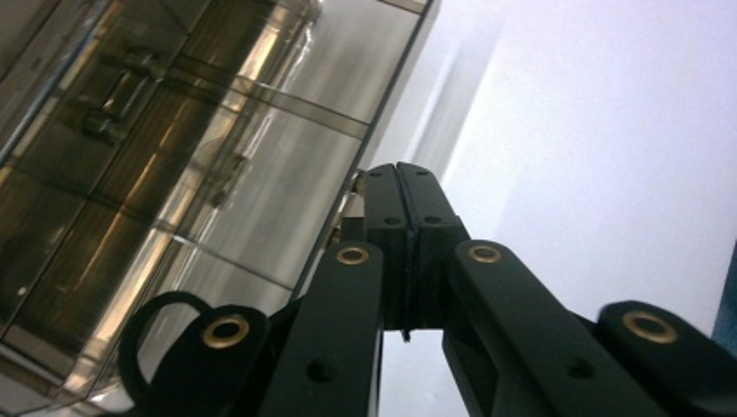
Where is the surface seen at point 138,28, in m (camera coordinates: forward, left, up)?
(0.124, 0.077, 0.060)

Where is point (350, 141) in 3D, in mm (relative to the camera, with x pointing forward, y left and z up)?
(204, 10, 36)

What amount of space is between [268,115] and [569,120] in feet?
0.532

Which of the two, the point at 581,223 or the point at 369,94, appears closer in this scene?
the point at 581,223

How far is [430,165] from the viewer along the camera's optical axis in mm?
196

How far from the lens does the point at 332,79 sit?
0.710 ft

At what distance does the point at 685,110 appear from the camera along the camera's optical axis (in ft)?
0.626

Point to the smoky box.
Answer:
[176,174]

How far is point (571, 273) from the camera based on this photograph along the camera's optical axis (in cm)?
17.4

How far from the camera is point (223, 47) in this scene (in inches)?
6.52

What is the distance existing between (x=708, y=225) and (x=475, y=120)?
118 millimetres

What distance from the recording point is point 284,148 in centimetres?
20.7

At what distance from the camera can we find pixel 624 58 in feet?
0.663

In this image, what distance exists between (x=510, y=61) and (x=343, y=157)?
0.107 metres

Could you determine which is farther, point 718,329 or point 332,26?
point 332,26

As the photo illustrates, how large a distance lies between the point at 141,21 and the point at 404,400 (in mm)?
178

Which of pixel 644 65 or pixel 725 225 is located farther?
pixel 644 65

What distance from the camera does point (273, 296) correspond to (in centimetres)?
18.5
